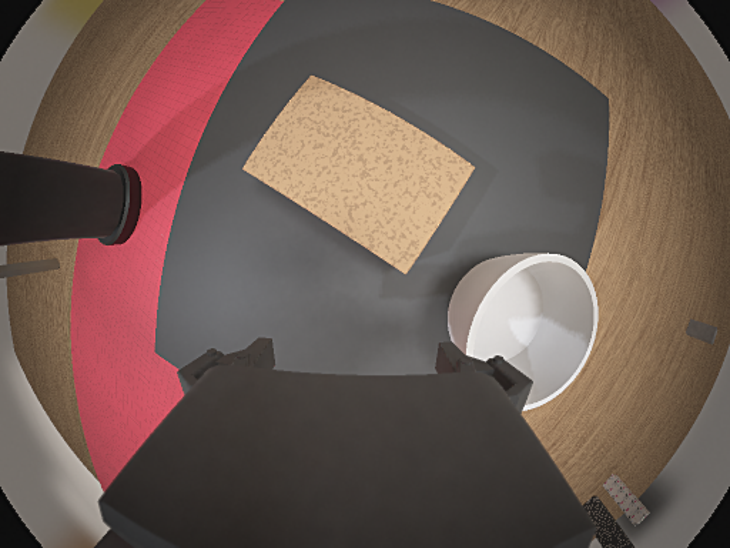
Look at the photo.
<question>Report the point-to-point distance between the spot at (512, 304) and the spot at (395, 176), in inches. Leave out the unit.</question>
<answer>5</answer>
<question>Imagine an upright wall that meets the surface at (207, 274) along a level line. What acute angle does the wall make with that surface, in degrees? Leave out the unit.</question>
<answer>90</answer>
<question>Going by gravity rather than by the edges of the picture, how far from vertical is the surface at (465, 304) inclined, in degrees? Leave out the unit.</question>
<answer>4</answer>
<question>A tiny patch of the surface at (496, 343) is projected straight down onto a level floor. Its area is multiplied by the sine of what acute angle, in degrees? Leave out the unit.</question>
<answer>90</answer>
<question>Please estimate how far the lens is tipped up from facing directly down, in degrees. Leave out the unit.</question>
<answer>7</answer>
